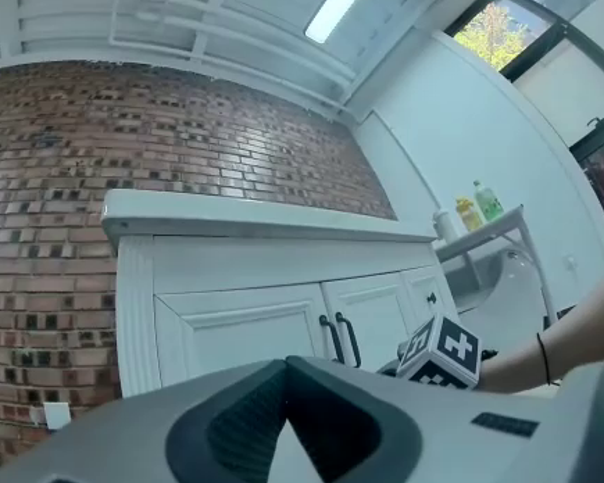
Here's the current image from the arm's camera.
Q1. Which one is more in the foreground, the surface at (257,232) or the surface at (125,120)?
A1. the surface at (257,232)

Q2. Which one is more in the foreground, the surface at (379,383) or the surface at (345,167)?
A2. the surface at (379,383)

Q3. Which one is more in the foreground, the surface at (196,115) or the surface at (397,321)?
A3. the surface at (397,321)

